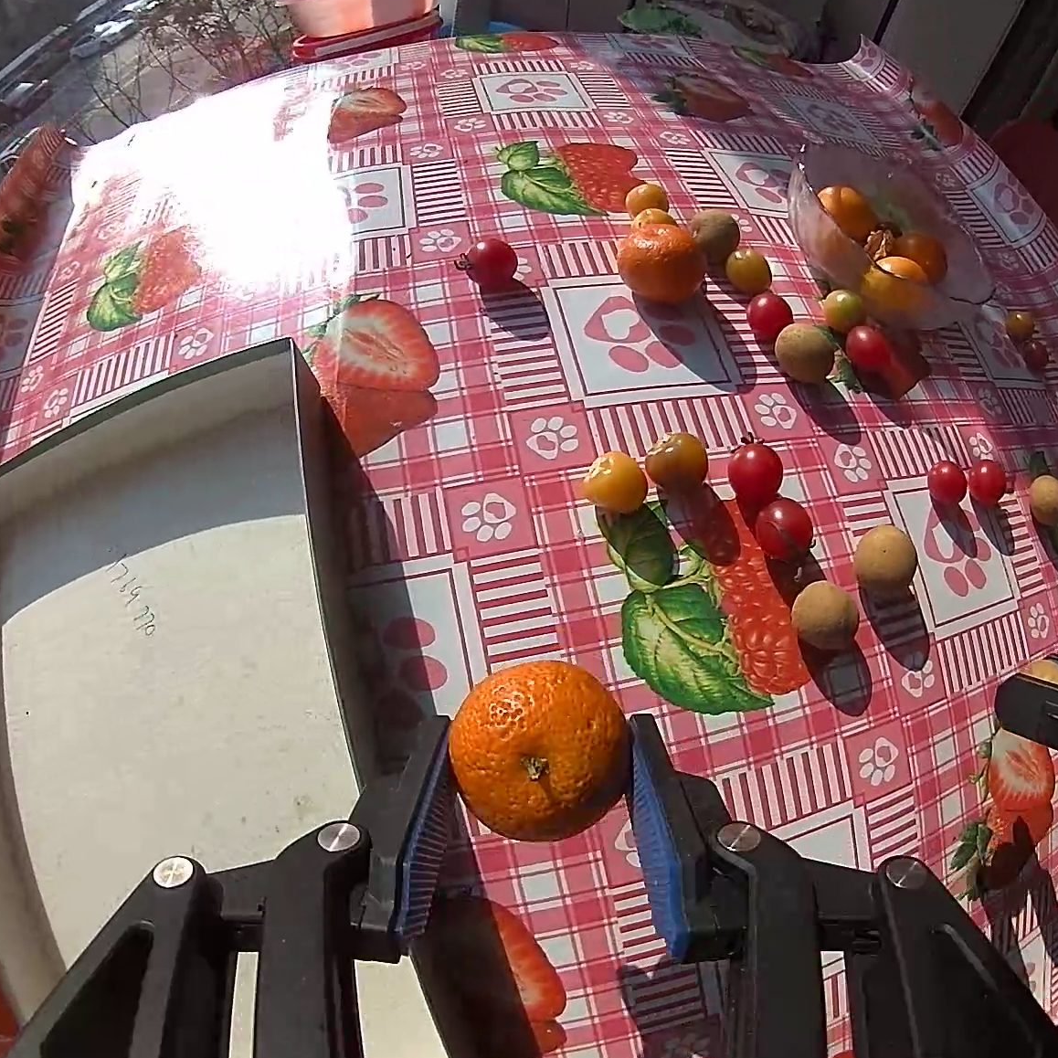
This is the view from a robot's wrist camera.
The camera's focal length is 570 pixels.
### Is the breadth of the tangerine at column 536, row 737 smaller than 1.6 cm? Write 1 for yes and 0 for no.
0

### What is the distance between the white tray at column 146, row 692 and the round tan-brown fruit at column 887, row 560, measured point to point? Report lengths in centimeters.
Approximately 28.5 cm.

